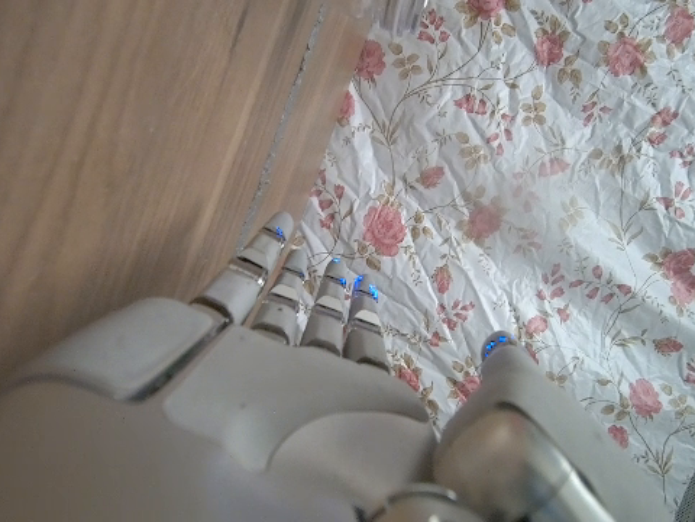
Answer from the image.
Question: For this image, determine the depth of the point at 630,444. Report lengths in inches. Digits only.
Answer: 22.1

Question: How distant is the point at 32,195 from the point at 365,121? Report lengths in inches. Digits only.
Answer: 20.4

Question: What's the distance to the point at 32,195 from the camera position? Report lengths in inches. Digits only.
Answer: 4.0

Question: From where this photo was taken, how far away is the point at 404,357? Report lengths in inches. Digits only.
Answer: 22.0

